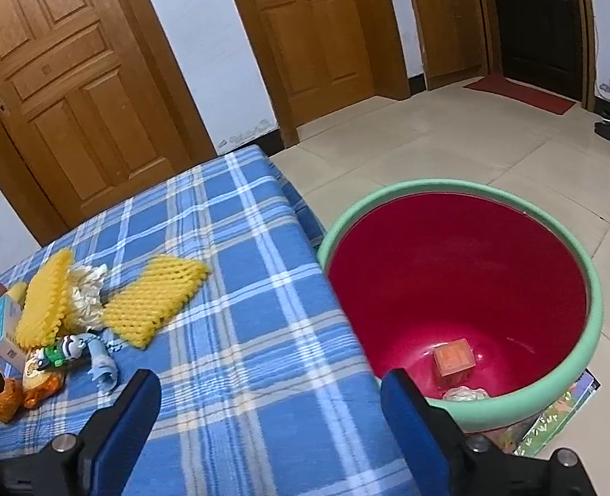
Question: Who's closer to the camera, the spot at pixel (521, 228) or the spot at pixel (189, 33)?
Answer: the spot at pixel (521, 228)

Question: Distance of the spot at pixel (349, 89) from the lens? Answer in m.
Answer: about 2.1m

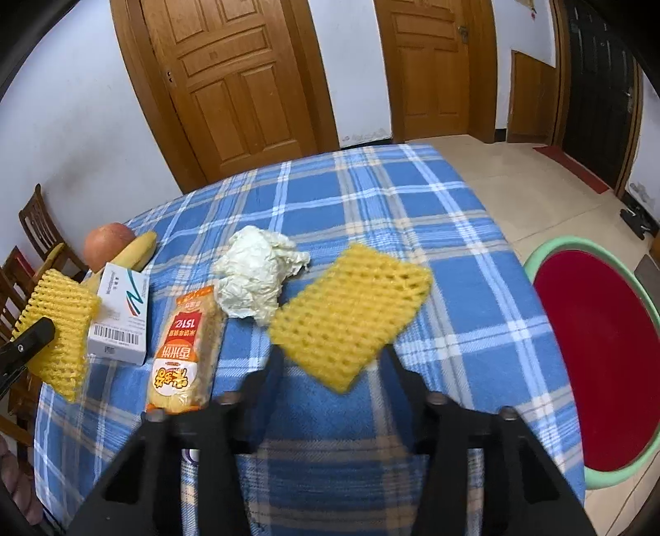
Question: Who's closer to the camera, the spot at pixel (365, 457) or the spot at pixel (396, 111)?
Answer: the spot at pixel (365, 457)

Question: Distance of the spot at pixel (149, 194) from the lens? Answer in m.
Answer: about 1.2m

